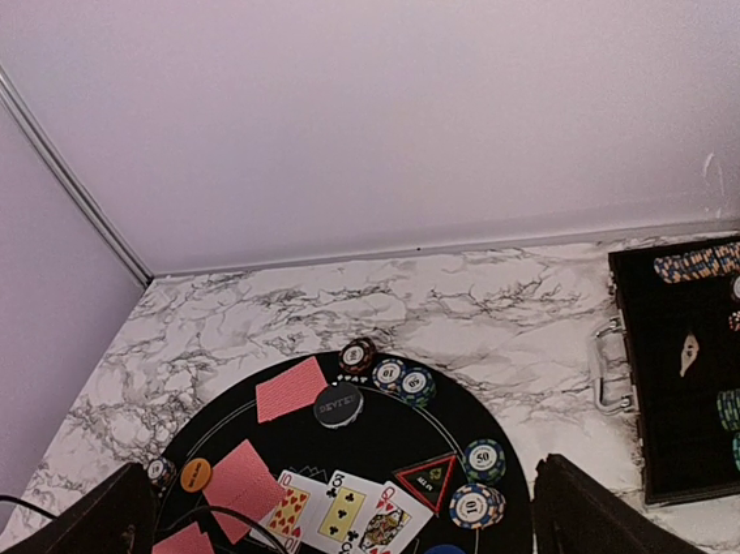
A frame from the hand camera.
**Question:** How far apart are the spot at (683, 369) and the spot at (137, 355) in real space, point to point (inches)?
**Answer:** 32.7 inches

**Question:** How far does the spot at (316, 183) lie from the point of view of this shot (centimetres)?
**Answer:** 65.0 centimetres

